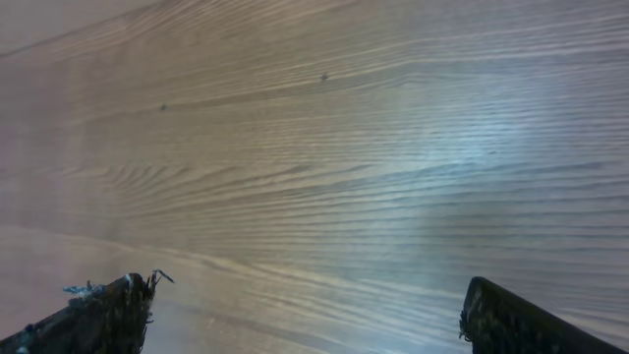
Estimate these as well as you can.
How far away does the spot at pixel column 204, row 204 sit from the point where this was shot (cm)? 43.5 cm.
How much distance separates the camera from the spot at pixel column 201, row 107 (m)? 0.445 m.
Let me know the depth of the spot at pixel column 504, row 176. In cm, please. 28.2 cm.
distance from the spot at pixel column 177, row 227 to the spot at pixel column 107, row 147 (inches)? 8.3 in.
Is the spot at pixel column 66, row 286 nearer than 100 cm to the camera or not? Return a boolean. True
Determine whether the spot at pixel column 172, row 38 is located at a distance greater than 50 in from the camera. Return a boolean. False
